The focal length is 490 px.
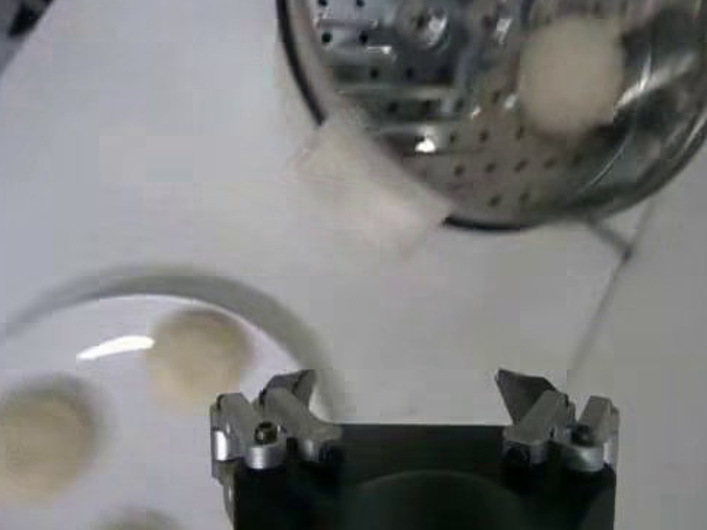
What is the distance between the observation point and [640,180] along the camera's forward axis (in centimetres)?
28.4

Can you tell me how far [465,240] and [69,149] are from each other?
36.7 centimetres

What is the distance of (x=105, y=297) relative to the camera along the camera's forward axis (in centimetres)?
40.6

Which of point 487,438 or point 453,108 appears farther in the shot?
point 453,108

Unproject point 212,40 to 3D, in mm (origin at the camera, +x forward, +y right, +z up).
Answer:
(443, -126, 201)

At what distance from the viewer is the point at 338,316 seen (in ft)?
1.526

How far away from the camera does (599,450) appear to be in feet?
0.473

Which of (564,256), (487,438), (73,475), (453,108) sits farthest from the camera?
(564,256)

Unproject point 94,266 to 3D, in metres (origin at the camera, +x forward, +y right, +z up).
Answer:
(0.423, -0.218, -0.001)

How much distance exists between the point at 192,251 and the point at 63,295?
108 millimetres

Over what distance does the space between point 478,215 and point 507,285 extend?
0.252 metres

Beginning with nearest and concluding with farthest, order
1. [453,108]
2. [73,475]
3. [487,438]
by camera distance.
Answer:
[487,438] → [453,108] → [73,475]

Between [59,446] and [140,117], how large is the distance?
0.929ft

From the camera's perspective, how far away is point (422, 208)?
275mm

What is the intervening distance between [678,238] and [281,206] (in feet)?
1.506

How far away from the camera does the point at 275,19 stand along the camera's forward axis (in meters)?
0.454

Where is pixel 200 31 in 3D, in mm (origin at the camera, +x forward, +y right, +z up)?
(441, -135, 208)

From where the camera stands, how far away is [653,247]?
536 mm

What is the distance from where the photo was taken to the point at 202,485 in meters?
0.437

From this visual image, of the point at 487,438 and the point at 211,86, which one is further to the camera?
the point at 211,86

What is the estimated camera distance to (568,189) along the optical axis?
347 mm

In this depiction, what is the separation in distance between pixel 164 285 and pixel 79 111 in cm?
16.1

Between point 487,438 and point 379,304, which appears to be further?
point 379,304
